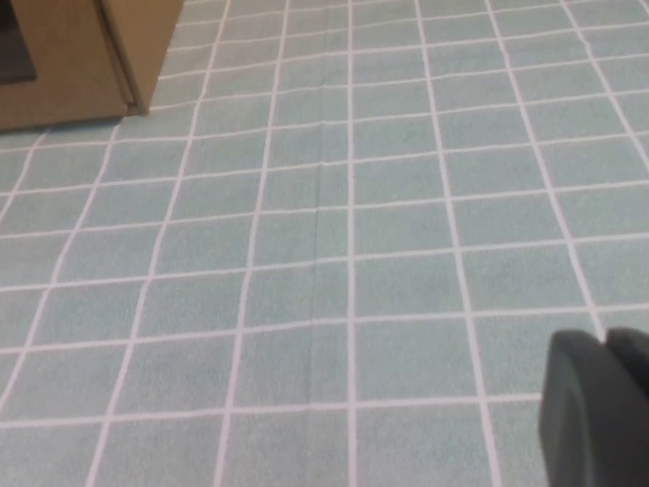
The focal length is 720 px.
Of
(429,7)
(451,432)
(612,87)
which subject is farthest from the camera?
(429,7)

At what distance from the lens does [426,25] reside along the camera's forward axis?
50.5 cm

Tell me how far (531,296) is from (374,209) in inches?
3.54

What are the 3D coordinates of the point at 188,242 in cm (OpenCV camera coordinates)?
(-6.6, -0.1, 35.0)

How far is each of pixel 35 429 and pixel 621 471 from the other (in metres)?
0.249

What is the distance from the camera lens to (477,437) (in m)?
0.255

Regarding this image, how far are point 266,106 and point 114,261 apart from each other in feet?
0.488

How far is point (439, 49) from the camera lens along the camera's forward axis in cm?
47.6

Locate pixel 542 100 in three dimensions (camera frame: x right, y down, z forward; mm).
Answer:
(124, -82, 418)

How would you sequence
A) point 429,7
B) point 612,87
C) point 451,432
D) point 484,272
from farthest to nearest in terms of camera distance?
point 429,7, point 612,87, point 484,272, point 451,432

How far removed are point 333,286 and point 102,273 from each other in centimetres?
11.0

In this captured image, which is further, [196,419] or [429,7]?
[429,7]

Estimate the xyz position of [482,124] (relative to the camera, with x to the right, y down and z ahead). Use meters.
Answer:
(0.088, -0.066, 0.405)

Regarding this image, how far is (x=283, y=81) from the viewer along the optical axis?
46.5cm

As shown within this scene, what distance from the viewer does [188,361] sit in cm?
29.3

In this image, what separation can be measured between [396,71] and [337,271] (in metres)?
0.186

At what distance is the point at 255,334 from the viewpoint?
30.1cm

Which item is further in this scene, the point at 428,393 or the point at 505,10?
the point at 505,10

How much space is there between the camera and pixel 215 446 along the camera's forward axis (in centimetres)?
26.1

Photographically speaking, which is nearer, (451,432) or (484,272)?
(451,432)

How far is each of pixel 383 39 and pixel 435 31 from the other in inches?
1.39

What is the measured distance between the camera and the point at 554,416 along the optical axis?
11.2 centimetres

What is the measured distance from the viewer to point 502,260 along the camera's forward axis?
0.320 m
